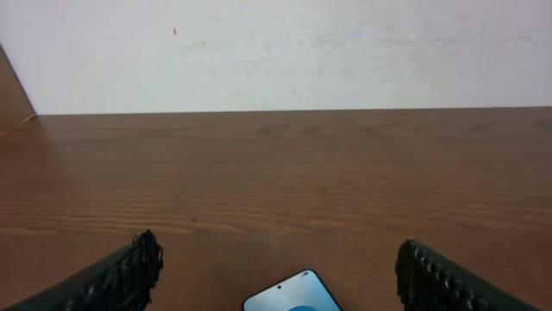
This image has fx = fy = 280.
1. up or down, tool frame, gripper line to the phone, how far
(A) up: 14.7 centimeters (B) down: 14.7 centimeters
B
2. How far must I translate sideways so my jaws align with the phone in cm?
right: 2.0 centimeters
3. If the gripper moves 6 centimeters in the direction it points, is it still short of the phone, or not?
(A) Yes (B) No
A
